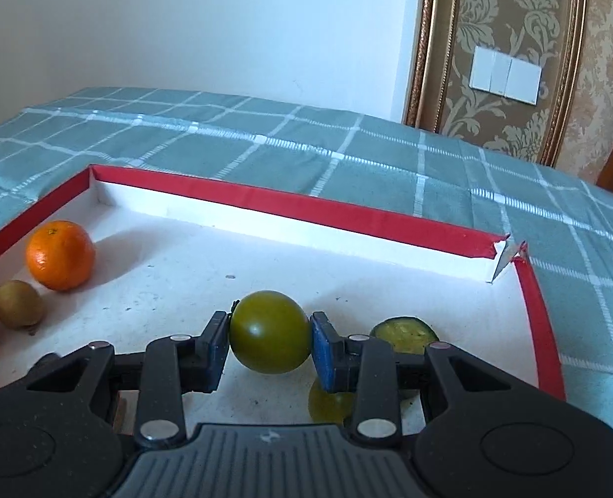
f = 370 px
From where this photo was taken, how far away is the small brown kiwi near <18, 304>?
Answer:
0.146 meters
Measure how much further back the dark green cut slice near <405, 333> is relative to the round green fruit near <270, 338>.
Answer:
0.039 meters
From this vantage point, how far off is point <114, 301>?
Answer:
0.186 meters
Depth-wise, which is further back, point <224, 150> or the red box near <283, 198>?
Answer:
point <224, 150>
what is distance of point <140, 279> to the camera
Answer:
0.203 meters
Length of the straight line joining the dark green cut slice near <405, 333> and the red box near <283, 198>?
Answer:
0.122 meters
The round green fruit near <270, 338> is how far from the small brown kiwi near <18, 304>?
Answer:
0.138 meters
From where this photo was taken, how far away is point <115, 205>?
Answer:
0.259 meters
